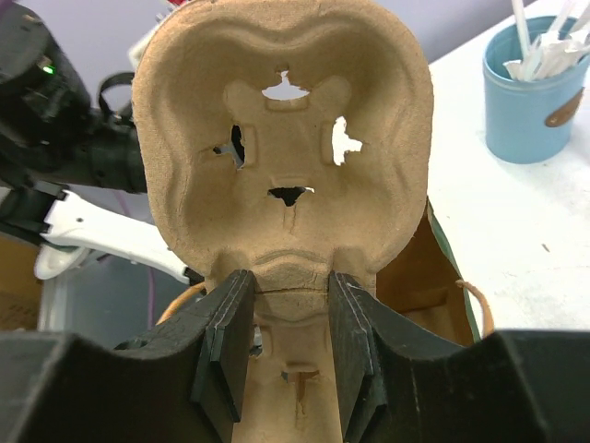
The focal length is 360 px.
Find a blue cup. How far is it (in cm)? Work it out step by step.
Position in the image: (527, 131)
Edge pixels: (485, 86), (574, 110)
Apparent size = sqrt((574 - 485)^2 + (110 - 86)^2) = 92 px
Real size: about 10.6 cm
Depth = focal length * real size / apparent size = 360 * 10.6 / 92 = 41.5 cm
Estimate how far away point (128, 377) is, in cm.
4.1
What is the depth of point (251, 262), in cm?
14.8
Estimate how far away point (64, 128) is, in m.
0.221
